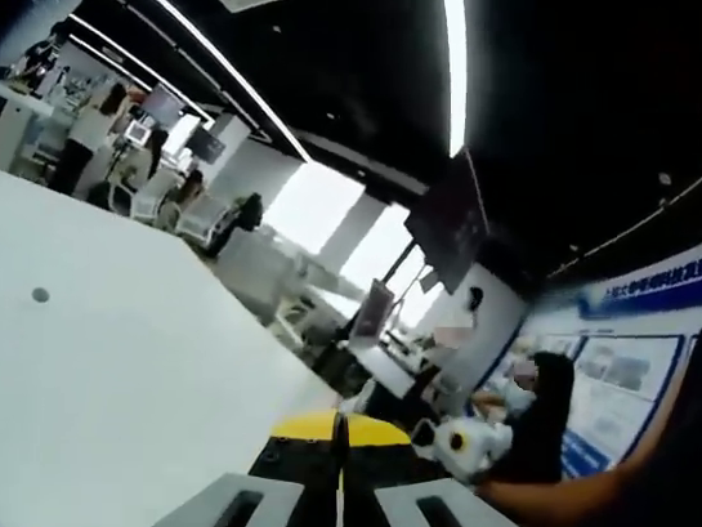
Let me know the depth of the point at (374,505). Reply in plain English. The distance from the camera to the point at (374,505) is 45 mm.
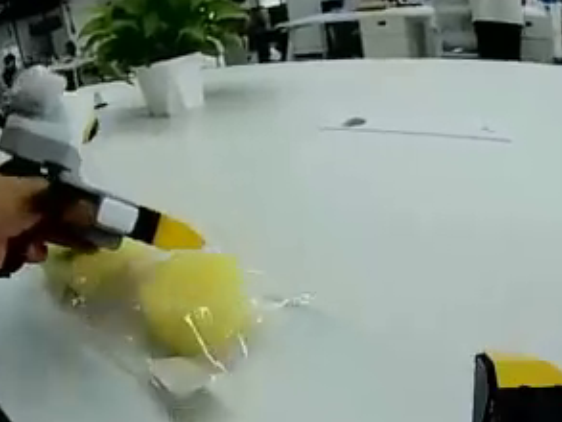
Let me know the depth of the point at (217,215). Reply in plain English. The distance from the camera to the point at (217,215) is 437 mm.
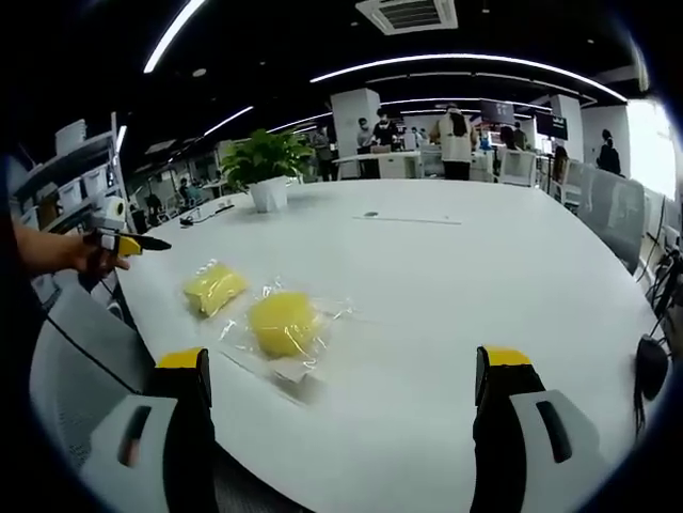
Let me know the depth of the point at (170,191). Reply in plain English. The distance from the camera to the point at (170,191) is 4512 mm.
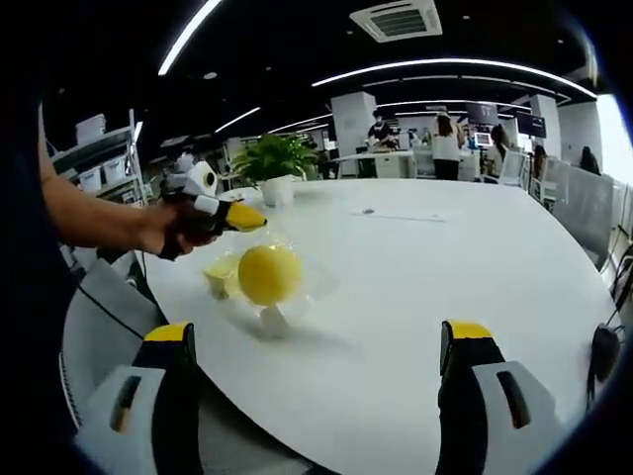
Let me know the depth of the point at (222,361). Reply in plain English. The distance from the camera to the point at (222,361) is 218 mm.
